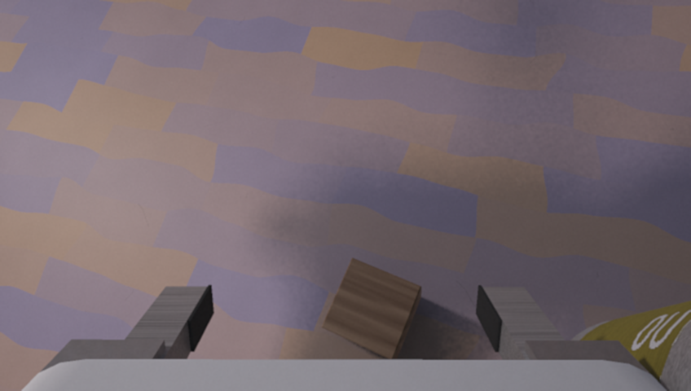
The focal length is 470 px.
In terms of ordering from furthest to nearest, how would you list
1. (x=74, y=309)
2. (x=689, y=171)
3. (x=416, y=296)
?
(x=74, y=309)
(x=689, y=171)
(x=416, y=296)

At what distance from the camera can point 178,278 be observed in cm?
23.5

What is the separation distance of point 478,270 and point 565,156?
0.07m

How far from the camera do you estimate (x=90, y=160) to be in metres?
0.27

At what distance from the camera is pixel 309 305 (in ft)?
0.72

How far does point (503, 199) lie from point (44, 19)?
1.033ft

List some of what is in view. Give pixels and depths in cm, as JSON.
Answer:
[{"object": "block", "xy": [373, 309], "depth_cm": 18.6}]

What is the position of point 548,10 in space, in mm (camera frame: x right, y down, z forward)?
(112, -101, 257)

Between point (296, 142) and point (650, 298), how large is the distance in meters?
0.18

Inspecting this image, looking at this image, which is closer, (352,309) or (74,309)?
(352,309)

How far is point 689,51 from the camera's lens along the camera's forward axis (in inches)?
9.30

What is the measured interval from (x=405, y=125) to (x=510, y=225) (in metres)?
0.07

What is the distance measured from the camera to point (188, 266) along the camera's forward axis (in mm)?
237

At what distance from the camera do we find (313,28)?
27.6cm

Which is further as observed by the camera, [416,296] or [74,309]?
[74,309]

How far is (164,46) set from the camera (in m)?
0.29

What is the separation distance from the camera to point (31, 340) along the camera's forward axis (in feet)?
0.77

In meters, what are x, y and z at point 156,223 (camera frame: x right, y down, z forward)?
(-0.100, 0.015, 0.248)
